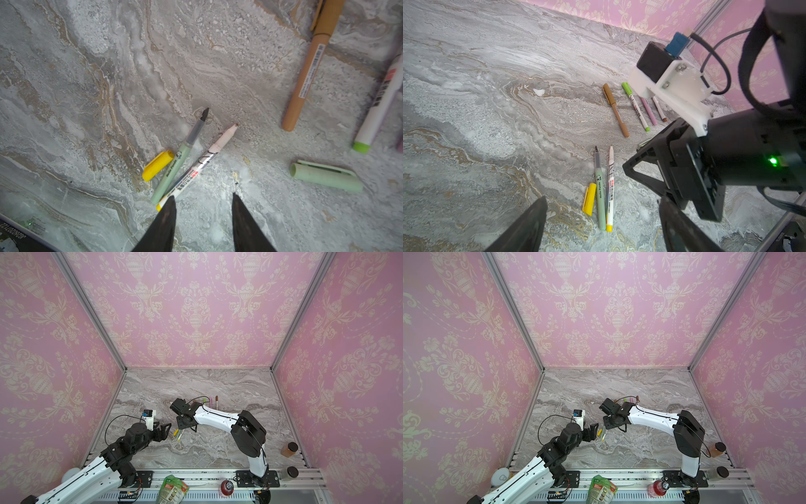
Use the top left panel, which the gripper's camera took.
**Is the green cap at pixel 324,175 small enough across to fit a 3 cm opening?**
Yes.

**Distance from the green pen at pixel 172,172 to the green cap at pixel 324,175?**
14.9 cm.

